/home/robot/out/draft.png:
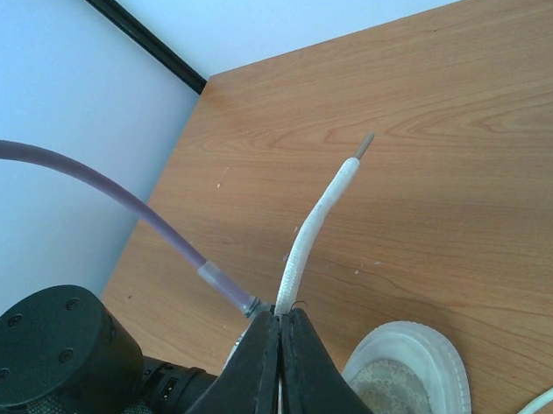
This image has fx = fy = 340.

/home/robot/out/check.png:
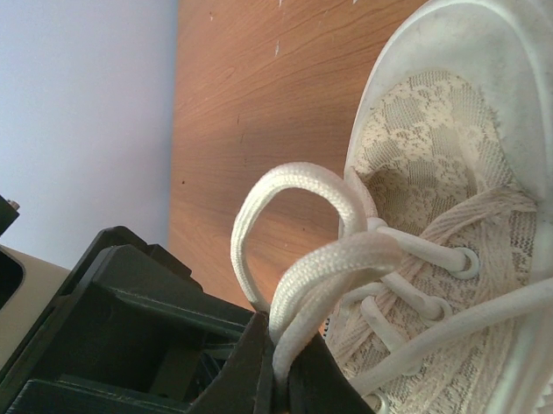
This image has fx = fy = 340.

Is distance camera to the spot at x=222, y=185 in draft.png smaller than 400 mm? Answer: no
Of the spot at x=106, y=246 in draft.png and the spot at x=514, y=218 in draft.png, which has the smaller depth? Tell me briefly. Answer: The spot at x=514, y=218 in draft.png is nearer.
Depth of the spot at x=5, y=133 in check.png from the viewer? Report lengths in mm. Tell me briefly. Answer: Approximately 590 mm.
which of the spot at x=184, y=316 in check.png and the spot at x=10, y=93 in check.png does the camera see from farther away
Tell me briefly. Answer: The spot at x=10, y=93 in check.png is deeper.
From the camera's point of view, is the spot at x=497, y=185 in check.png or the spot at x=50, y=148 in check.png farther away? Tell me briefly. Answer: The spot at x=50, y=148 in check.png is farther.
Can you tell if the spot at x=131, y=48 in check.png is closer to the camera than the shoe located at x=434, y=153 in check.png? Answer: no
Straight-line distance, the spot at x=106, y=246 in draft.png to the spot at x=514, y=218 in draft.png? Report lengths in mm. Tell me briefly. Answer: Close to 731 mm.
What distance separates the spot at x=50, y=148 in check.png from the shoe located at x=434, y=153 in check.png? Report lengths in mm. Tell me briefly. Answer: The distance is about 696 mm.
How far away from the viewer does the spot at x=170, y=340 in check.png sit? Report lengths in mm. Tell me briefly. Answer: About 146 mm.
